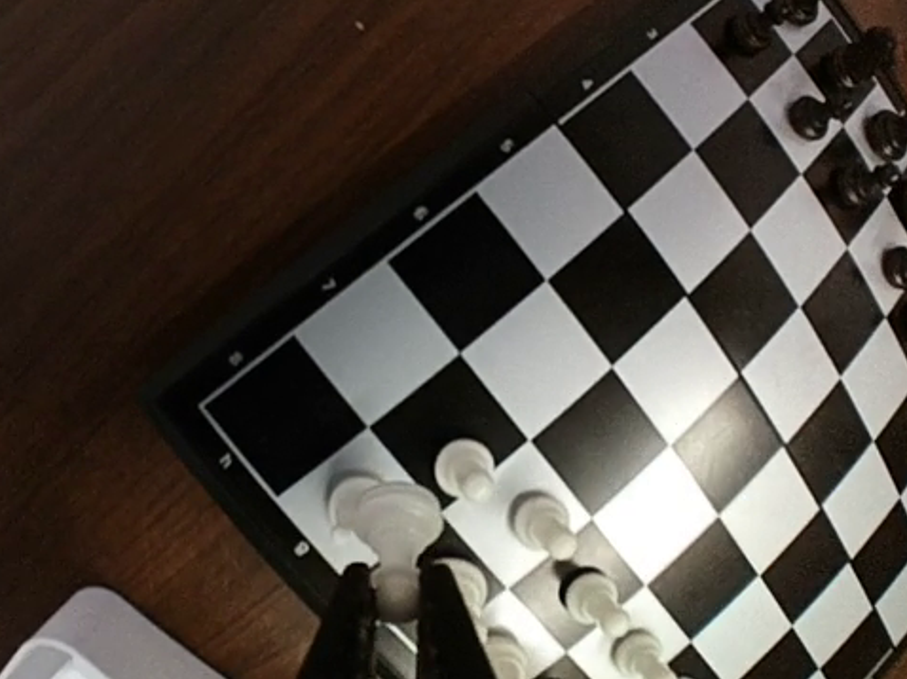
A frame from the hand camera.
Question: Does the white chessman seen at (x=463, y=465) measure less than 30 mm from side to side? (Y/N)
Answer: Y

Question: What's the length of the vector from the white chessman seen at (x=463, y=465) to the small black-and-white checkered board seen at (x=632, y=298), in mm? Digits only.
Answer: 67

Question: Find the distance between the small black-and-white checkered board seen at (x=632, y=298) and the camera. (in mm) Digits only.
Answer: 175

